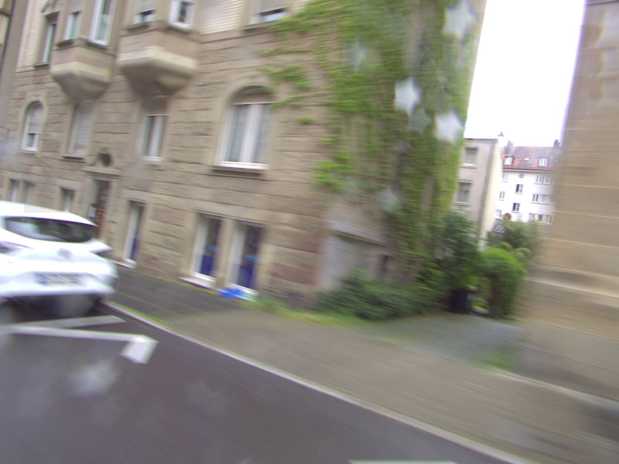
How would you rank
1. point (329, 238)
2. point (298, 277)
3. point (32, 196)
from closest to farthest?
point (298, 277) → point (329, 238) → point (32, 196)

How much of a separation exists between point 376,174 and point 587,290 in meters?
5.54

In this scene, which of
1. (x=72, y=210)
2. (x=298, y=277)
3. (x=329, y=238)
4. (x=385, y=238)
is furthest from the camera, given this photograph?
(x=72, y=210)

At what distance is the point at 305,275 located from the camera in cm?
755

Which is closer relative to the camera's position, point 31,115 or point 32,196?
point 32,196

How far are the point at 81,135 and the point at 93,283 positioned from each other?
970 centimetres

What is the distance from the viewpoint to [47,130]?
14076 mm

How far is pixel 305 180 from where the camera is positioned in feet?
25.4

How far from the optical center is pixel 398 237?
11.8 m

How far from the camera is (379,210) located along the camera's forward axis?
10171 mm

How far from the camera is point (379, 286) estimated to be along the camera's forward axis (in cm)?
950

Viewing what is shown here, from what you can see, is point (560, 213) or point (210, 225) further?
point (210, 225)

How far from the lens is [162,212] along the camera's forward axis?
33.0 feet

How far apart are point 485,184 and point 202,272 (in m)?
24.4

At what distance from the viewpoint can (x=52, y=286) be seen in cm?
498

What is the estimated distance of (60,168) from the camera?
1320cm

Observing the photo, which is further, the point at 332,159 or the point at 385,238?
the point at 385,238

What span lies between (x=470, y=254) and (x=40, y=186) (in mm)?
16676

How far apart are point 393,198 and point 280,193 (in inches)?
181

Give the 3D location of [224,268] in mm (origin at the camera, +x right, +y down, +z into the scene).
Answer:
(-1916, 796, 8721)

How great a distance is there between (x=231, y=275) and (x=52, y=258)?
13.8ft

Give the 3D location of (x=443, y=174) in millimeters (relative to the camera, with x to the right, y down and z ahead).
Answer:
(5551, -2268, 15771)

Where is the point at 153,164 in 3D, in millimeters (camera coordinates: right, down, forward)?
(-4140, -1737, 10338)
